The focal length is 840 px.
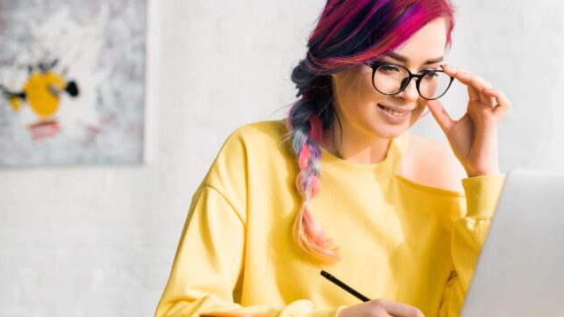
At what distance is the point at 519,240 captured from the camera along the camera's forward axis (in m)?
0.76

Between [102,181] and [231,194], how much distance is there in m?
2.03

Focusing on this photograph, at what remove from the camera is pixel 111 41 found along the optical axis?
341 centimetres

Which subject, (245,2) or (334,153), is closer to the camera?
(334,153)

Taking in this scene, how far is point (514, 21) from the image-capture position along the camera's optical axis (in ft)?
9.19

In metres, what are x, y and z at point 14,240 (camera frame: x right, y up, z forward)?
(-1.11, -0.34, 3.49)

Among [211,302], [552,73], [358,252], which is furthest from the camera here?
[552,73]

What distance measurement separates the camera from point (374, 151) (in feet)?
5.11

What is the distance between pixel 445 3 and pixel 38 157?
8.08 feet

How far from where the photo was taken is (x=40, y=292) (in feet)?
11.3

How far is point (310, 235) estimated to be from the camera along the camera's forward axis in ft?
4.77

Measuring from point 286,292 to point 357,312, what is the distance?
476 mm

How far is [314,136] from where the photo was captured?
1.55 metres

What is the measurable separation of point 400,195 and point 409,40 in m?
0.31

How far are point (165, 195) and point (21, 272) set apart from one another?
72 cm

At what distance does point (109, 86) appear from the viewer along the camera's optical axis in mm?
3407

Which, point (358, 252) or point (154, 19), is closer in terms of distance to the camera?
point (358, 252)

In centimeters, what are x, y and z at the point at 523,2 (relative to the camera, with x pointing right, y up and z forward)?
(81, 53, 280)

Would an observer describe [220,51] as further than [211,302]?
Yes

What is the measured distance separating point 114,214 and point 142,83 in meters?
0.54

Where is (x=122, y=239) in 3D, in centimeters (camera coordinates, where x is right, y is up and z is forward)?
(-63, -32, 334)

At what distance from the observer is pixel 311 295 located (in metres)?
1.46

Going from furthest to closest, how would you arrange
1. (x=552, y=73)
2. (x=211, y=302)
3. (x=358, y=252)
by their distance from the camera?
(x=552, y=73)
(x=358, y=252)
(x=211, y=302)
